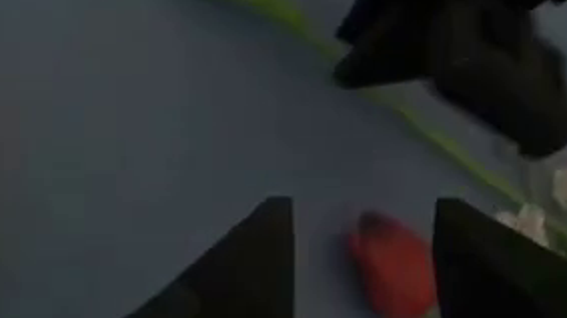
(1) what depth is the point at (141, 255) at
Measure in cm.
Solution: 26.1 centimetres
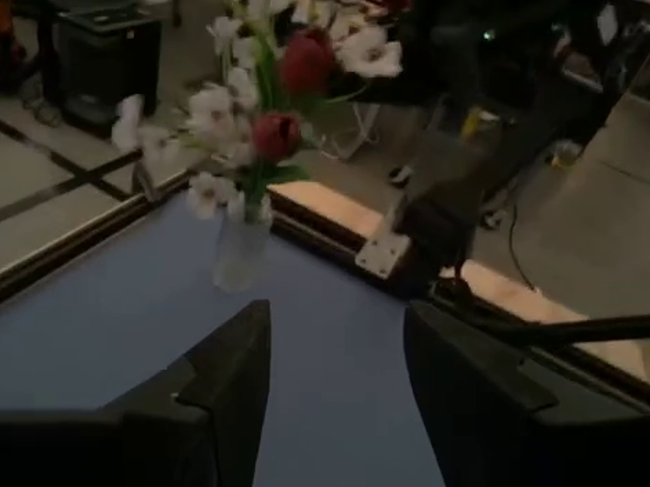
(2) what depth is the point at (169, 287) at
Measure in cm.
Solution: 52.3 centimetres
